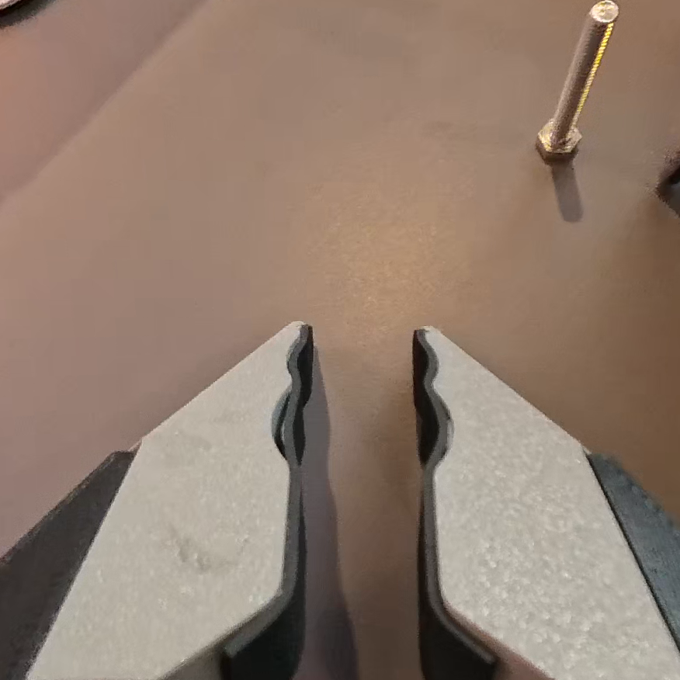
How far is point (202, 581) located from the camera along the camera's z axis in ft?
0.239

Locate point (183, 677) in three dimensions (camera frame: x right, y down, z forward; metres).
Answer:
(-0.016, 0.035, 0.062)

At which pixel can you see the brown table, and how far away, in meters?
[24,289], 0.174 meters

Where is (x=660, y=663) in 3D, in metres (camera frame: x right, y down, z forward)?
(0.034, 0.034, 0.062)

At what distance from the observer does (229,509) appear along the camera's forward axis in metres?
0.083

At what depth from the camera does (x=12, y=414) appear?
0.533 feet

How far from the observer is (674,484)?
0.454ft

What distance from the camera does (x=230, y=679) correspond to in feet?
0.218

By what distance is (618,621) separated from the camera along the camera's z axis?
0.217ft

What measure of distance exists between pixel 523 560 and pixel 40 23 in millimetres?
210

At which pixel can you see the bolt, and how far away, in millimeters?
(577, 79), 143 millimeters

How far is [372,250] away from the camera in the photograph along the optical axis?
16.6cm

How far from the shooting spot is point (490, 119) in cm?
17.5
